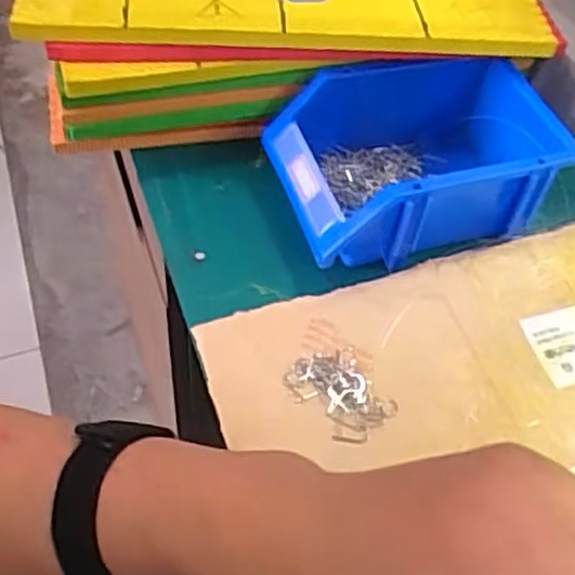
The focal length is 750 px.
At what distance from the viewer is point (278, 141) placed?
0.529 meters

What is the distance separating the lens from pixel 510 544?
198 mm

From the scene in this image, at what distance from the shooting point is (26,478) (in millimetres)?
321

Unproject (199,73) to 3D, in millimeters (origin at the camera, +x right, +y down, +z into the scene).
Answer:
(-59, -144, 501)

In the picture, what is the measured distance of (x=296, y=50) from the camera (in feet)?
1.641

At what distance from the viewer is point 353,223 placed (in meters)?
0.462

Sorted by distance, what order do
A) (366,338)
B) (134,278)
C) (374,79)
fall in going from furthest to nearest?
(134,278) > (374,79) > (366,338)

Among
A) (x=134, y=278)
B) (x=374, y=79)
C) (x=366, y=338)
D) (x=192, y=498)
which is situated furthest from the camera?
(x=134, y=278)

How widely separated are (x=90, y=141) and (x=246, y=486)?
34.1 cm

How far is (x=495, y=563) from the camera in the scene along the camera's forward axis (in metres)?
0.199

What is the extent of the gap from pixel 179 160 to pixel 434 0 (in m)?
0.225

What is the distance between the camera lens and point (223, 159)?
0.568 m

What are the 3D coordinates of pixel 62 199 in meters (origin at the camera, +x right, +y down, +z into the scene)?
(-0.499, -0.197, 1.695)

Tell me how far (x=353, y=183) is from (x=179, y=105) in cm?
13.9

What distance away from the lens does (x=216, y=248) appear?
0.515 m

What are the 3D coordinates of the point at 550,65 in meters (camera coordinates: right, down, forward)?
(0.202, -0.171, 0.559)

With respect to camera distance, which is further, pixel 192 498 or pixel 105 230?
pixel 105 230

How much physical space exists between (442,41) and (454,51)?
0.014 metres

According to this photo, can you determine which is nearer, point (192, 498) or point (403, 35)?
point (192, 498)

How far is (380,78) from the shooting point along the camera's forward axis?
1.728 feet

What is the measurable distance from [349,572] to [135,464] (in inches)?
4.20

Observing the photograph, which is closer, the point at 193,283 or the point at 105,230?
the point at 193,283

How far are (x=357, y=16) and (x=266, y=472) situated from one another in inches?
13.67
